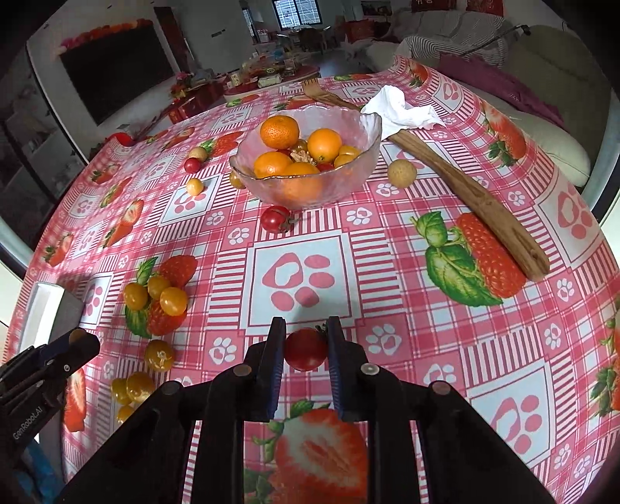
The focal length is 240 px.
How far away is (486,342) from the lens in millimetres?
104

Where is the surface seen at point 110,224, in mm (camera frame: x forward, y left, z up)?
(277, 302, 63)

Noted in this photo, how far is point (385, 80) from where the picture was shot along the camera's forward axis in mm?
350

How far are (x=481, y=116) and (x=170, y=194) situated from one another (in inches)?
15.73

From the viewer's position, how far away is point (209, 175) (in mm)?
263

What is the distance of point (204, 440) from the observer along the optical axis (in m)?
0.047

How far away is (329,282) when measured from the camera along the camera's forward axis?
0.149m

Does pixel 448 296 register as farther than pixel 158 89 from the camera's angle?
No

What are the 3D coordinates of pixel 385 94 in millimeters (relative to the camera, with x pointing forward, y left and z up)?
(202, -90, 187)

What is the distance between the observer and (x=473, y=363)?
0.100m

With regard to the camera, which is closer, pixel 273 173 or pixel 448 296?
pixel 448 296

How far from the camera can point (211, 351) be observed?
0.139 meters

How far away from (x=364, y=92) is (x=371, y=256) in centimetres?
35.2

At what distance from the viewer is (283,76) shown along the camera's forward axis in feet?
4.046

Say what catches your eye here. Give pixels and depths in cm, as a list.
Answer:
- tan round fruit (402, 173): 16.7 cm
- white tissue (399, 106): 20.1 cm
- long wooden utensil (465, 197): 15.4 cm
- red cherry tomato (305, 349): 10.8 cm

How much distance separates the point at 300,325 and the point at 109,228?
0.338 m

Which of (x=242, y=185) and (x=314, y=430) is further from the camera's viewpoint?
(x=242, y=185)
